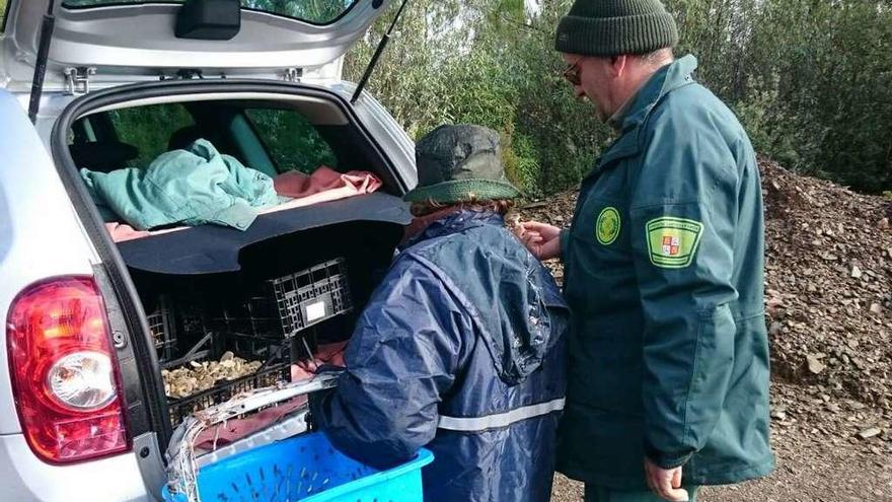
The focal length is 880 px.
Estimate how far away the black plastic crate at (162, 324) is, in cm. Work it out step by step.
Opposite edges: (156, 299), (170, 358)
Actual size ≈ 22.1 cm
Size in the image = √((170 − 156)² + (358 − 299)²) = 61 px
Distance from the camera = focal length × actual size ÷ size in the image = 880 × 22.1 ÷ 61 = 318.8 cm
